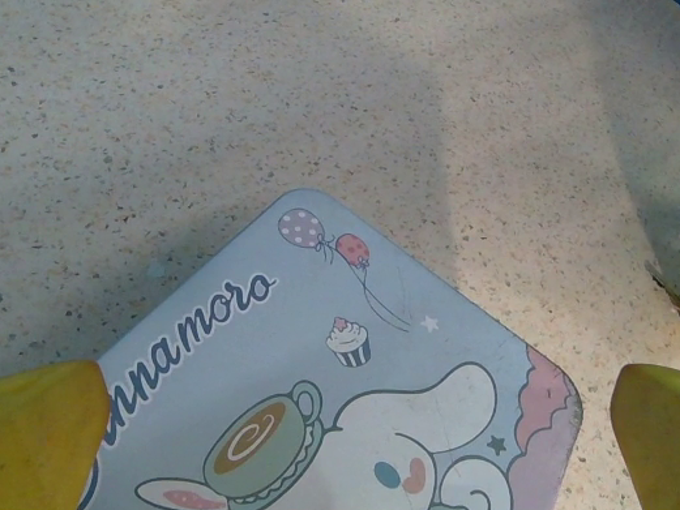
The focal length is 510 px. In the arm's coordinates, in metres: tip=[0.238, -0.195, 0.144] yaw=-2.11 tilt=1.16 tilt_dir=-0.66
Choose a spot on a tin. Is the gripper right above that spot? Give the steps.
Tin: at (363, 376)
Going straight down, the gripper lands at: (297, 460)
Gap right in the image ≈ 0.018 m
Gap up in the image ≈ 0.025 m
Image right, in the arm's axes = (cos(yaw), sin(yaw)) = (cos(-2.11), sin(-2.11)) = (-0.513, -0.858)
Image up, in the arm's axes = (-sin(yaw), cos(yaw)) = (0.858, -0.513)
Move = gap right × image right + gap up × image up = 0.018 × (-0.513, -0.858) + 0.025 × (0.858, -0.513) = (0.012, -0.028) m
Target = tip + move = (0.238, -0.195) + (0.012, -0.028) = (0.250, -0.223) m
Distance to move = √(0.012² + (-0.028)²) = 0.030 m
Lined up (within 0.02 m)? 0.030 ≥ 0.02, so no
